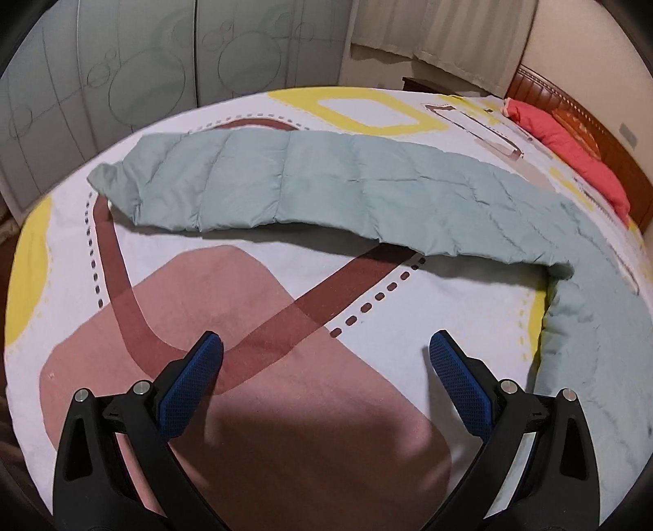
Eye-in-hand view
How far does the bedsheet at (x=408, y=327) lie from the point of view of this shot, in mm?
122 mm
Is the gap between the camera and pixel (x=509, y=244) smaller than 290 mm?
yes
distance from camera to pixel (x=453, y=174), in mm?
198 mm
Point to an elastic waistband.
not in the image
